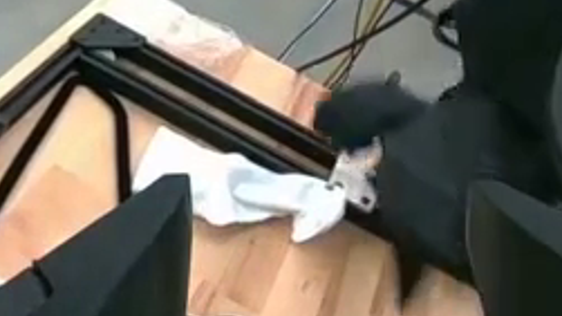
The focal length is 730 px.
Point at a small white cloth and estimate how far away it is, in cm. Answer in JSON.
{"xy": [242, 196], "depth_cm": 68.6}
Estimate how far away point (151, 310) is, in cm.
8.3
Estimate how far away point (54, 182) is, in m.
0.631
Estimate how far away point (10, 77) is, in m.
0.694
